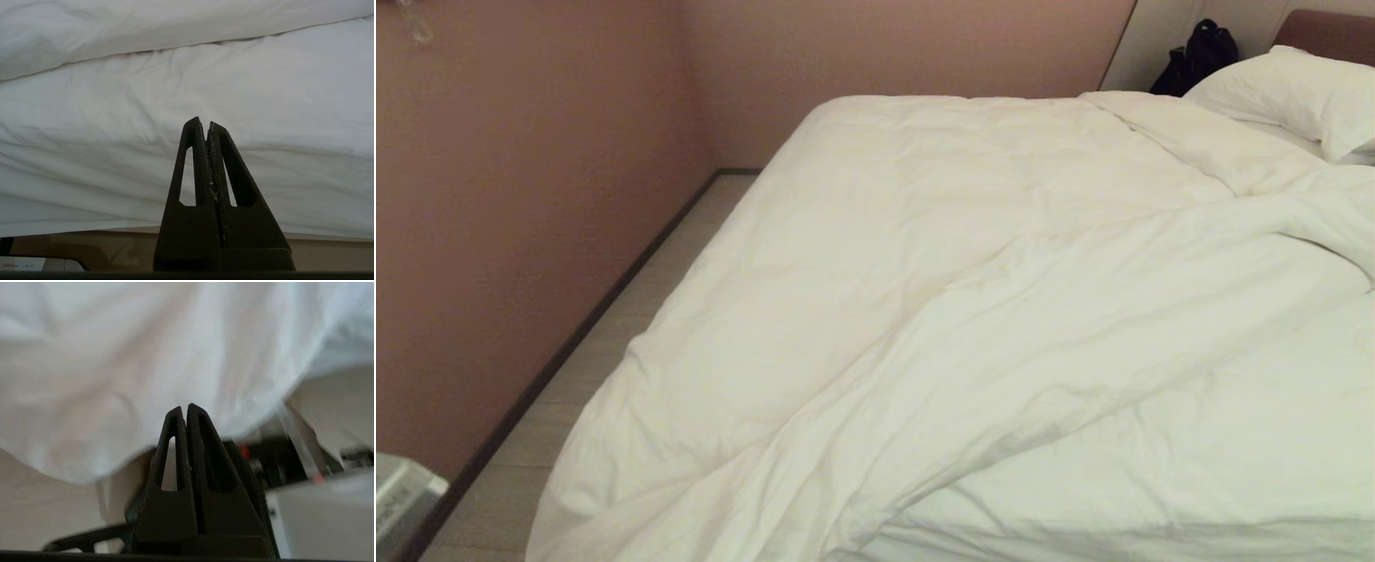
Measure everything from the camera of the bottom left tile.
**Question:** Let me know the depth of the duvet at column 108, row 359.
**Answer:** Roughly 20.7 cm from the viewpoint.

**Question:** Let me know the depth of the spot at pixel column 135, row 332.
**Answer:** Roughly 20.7 cm from the viewpoint.

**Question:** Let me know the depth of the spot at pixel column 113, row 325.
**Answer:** Roughly 21.2 cm from the viewpoint.

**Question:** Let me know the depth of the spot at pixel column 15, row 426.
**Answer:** Roughly 23.9 cm from the viewpoint.

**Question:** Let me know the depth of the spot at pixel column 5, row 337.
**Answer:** Roughly 22.3 cm from the viewpoint.

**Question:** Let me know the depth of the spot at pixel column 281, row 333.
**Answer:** Roughly 18.9 cm from the viewpoint.

